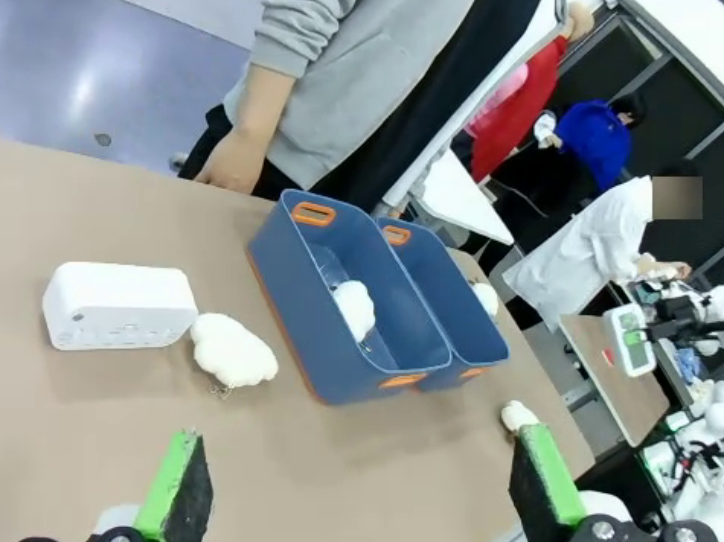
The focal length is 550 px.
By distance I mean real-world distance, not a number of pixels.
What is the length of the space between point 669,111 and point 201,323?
5230mm

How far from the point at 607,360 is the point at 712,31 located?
146.70 inches

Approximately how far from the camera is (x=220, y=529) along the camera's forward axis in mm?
437

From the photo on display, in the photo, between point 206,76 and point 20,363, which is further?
point 206,76

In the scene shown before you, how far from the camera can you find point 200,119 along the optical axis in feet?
8.264

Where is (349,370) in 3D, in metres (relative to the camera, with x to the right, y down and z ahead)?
(-0.013, 0.109, 0.600)

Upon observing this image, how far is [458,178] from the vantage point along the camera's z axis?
1.845 m

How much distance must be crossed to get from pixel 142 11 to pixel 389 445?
9.873 ft

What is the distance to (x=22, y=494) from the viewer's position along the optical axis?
0.332 metres

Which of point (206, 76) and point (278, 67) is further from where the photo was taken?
point (206, 76)

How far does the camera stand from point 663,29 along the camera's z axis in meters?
4.278

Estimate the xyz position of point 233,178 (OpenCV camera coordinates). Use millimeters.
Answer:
(-196, -143, 827)

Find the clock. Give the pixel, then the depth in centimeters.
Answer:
(118,305), 42.7 centimeters

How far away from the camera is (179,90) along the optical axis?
2531 mm

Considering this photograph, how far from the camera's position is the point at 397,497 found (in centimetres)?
61.8

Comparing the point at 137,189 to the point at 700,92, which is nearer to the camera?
the point at 137,189

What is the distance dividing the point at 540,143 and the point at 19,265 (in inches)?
128.33

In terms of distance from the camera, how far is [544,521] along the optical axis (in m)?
0.125
